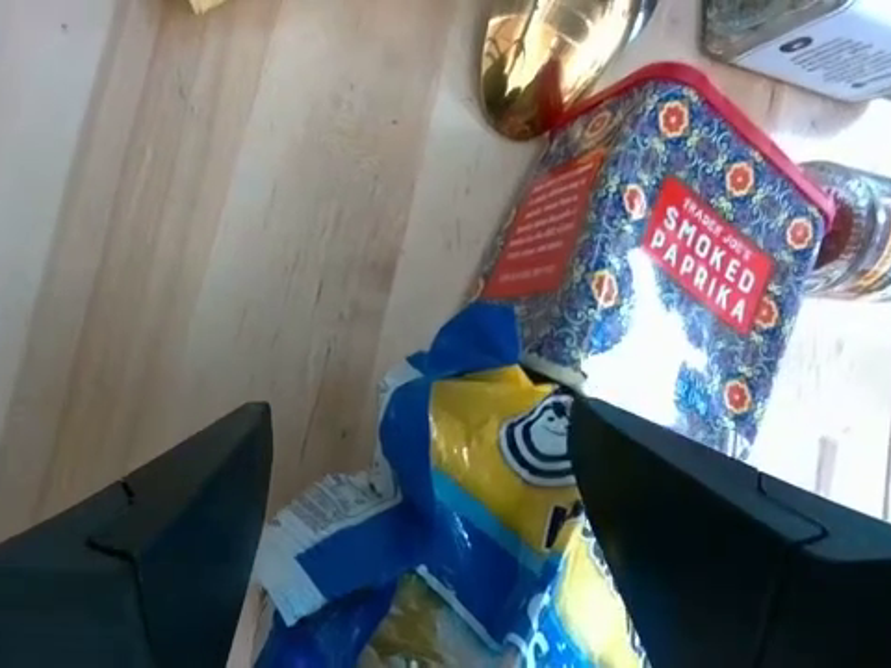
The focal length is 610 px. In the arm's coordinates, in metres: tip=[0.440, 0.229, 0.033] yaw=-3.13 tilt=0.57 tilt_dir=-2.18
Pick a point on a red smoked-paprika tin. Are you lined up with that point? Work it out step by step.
Red smoked-paprika tin: pixel (659, 244)
Spot straight below the gripper: (437, 433)
Error right in the picture ≈ 0.051 m
Error up in the picture ≈ 0.038 m
Picture right, in the arm's axes = (cos(yaw), sin(yaw)) = (cos(-3.13), sin(-3.13)) = (-1.000, -0.012)
Picture up, in the arm's axes = (-sin(yaw), cos(yaw)) = (0.012, -1.000)
Move = error right · picture right + error up · picture up = 0.051 · (-1.000, -0.012) + 0.038 · (0.012, -1.000) = (-0.051, -0.039) m
Target = tip + move = (0.440, 0.229) + (-0.051, -0.039) = (0.389, 0.190) m
Distance to move = √((-0.051)² + (-0.039)²) = 0.064 m
Lined up (within 0.02 m)? 0.064 ≥ 0.02, so no
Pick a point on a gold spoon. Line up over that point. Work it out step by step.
Gold spoon: pixel (548, 47)
Spot straight below the gripper: (437, 433)
Error right in the picture ≈ 0.047 m
Error up in the picture ≈ 0.098 m
Picture right, in the arm's axes = (cos(yaw), sin(yaw)) = (cos(-3.13), sin(-3.13)) = (-1.000, -0.012)
Picture up, in the arm's axes = (-sin(yaw), cos(yaw)) = (0.012, -1.000)
Move = error right · picture right + error up · picture up = 0.047 · (-1.000, -0.012) + 0.098 · (0.012, -1.000) = (-0.046, -0.099) m
Target = tip + move = (0.440, 0.229) + (-0.046, -0.099) = (0.394, 0.130) m
Distance to move = √((-0.046)² + (-0.099)²) = 0.109 m
Lined up before the move (within 0.02 m)? 0.109 ≥ 0.02, so no
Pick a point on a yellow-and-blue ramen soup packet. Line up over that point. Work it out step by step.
Yellow-and-blue ramen soup packet: pixel (502, 466)
Spot straight below the gripper: (437, 433)
Error right in the picture ≈ 0.010 m
Error up in the picture ≈ -0.006 m
Picture right, in the arm's axes = (cos(yaw), sin(yaw)) = (cos(-3.13), sin(-3.13)) = (-1.000, -0.012)
Picture up, in the arm's axes = (-sin(yaw), cos(yaw)) = (0.012, -1.000)
Move = error right · picture right + error up · picture up = 0.010 · (-1.000, -0.012) + (-0.006) · (0.012, -1.000) = (-0.010, 0.006) m
Target = tip + move = (0.440, 0.229) + (-0.010, 0.006) = (0.430, 0.235) m
Distance to move = √((-0.010)² + 0.006²) = 0.012 m
Lined up before the move (within 0.02 m)? 0.012 < 0.02, so yes
